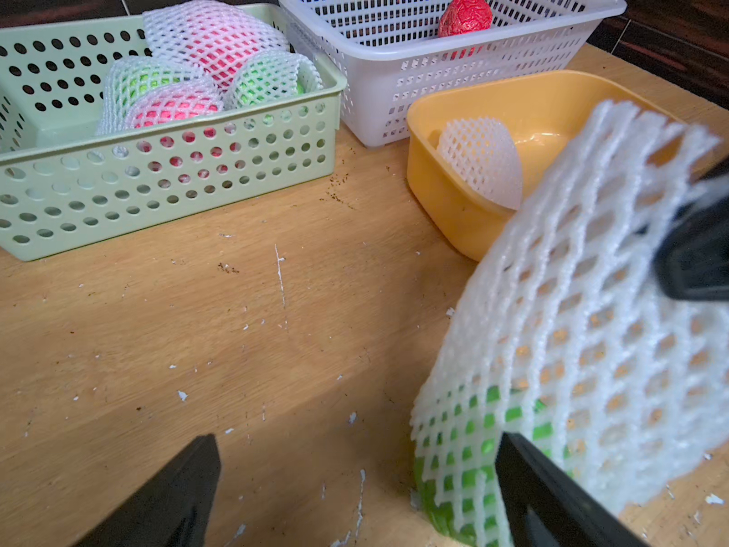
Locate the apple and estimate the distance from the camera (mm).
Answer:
(467, 468), 119 mm

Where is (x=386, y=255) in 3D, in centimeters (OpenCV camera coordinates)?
(1.8, -1.4, 26.0)

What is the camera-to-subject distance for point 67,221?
0.706ft

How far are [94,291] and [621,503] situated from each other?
31.0 cm

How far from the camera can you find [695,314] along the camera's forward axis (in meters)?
0.084

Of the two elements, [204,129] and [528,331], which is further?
[204,129]

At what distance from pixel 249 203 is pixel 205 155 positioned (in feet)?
0.188

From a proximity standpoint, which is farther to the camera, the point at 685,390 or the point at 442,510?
the point at 442,510

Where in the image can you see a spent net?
[480,161]

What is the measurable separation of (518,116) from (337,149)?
196mm

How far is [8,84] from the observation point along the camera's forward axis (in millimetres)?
273

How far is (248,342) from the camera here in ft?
0.681

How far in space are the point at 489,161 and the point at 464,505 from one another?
0.237m

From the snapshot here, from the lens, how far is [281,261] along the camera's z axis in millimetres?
247

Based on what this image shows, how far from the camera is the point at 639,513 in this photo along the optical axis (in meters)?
0.173

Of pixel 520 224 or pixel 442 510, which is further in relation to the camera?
pixel 442 510

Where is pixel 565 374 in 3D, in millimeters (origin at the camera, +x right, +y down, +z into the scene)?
(62, 29, 98)

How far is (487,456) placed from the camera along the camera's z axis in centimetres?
11.2

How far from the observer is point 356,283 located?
242 mm
